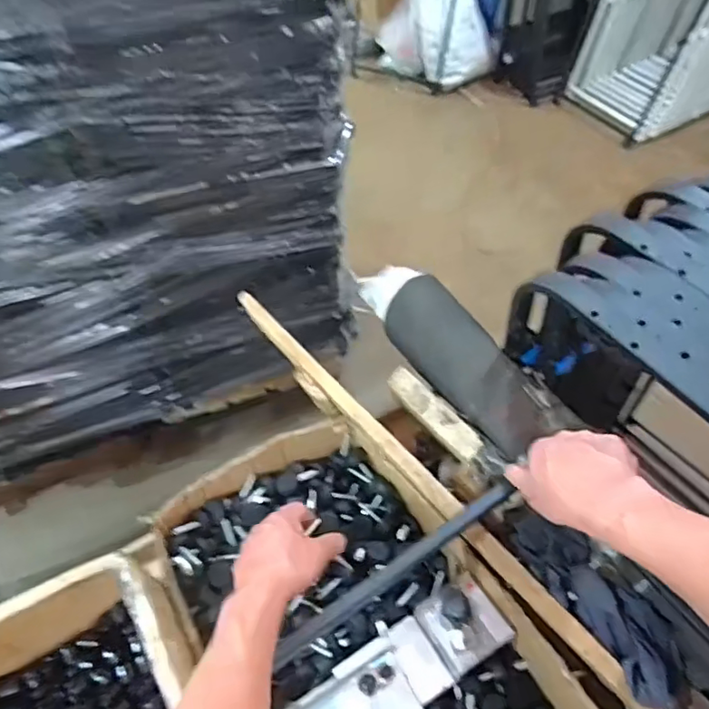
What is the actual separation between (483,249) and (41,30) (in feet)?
6.443

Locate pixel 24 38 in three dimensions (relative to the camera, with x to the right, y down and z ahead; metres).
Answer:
(-0.464, -0.444, 0.786)

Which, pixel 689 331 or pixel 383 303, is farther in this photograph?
pixel 383 303

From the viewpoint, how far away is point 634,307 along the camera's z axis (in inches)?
22.78

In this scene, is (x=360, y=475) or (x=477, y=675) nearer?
(x=477, y=675)

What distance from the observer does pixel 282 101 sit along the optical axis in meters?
1.018

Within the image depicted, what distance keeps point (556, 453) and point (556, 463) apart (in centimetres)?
1.5

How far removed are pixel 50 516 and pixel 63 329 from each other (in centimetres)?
70.2

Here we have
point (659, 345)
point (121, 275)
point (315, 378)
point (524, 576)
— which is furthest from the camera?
point (121, 275)

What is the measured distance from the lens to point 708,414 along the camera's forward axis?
50.2 cm

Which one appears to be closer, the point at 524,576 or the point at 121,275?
the point at 524,576

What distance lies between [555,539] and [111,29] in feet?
3.049

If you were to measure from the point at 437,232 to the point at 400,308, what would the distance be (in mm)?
1840

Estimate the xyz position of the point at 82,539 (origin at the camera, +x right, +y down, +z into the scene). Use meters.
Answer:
(-0.814, 0.553, 1.678)

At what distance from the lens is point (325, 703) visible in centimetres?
62.3

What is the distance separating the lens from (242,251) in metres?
1.246

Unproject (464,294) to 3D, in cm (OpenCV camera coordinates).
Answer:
(50.0, -27.4, 254.3)

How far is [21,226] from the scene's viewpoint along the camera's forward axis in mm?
971

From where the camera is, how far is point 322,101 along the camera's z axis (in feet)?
3.436

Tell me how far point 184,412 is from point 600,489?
130.7cm

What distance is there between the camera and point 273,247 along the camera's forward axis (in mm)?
1268

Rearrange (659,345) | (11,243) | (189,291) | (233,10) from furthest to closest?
1. (189,291)
2. (11,243)
3. (233,10)
4. (659,345)

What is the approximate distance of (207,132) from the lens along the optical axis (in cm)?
100.0
